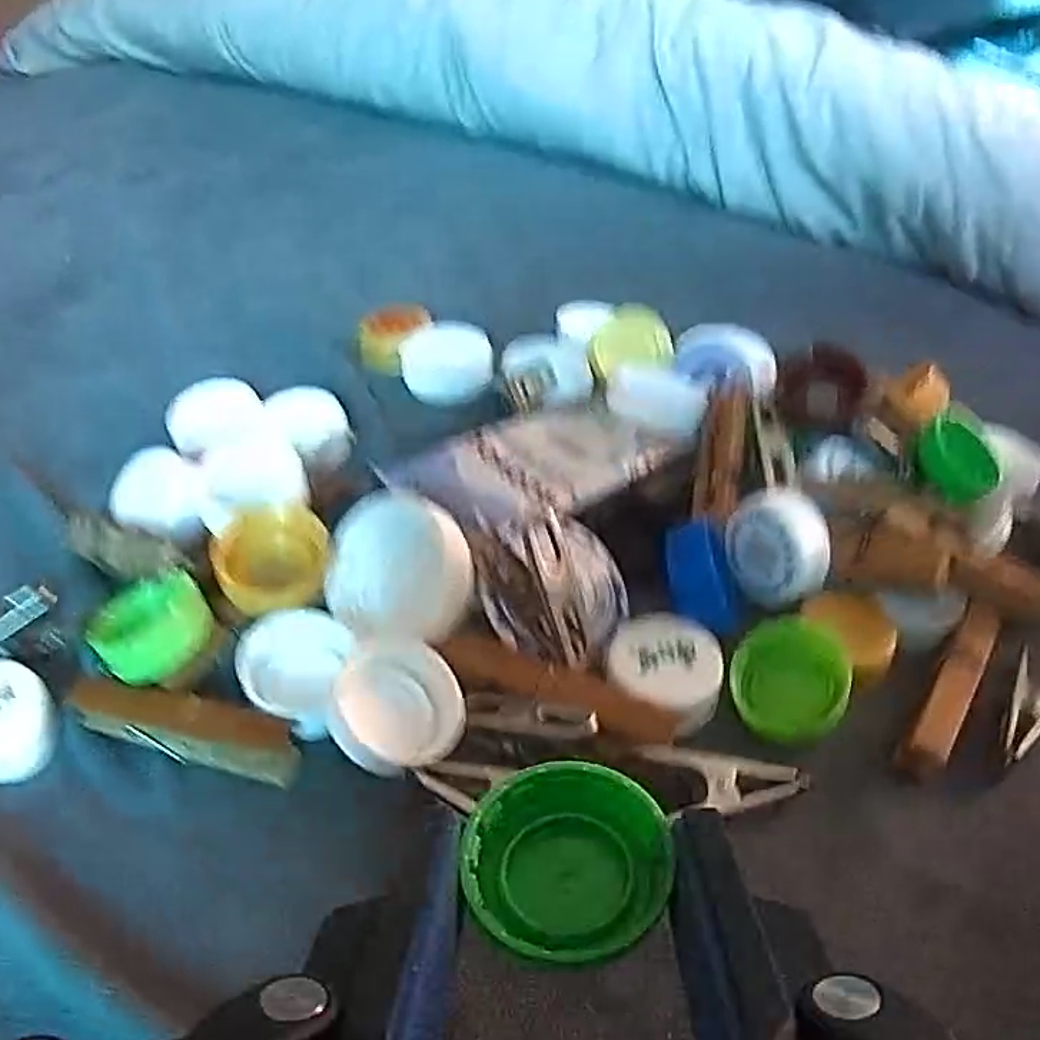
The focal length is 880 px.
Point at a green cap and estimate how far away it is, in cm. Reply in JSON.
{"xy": [564, 859], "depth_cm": 12.0}
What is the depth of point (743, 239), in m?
0.423
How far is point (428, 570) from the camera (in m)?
0.212
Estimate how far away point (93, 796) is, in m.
0.182
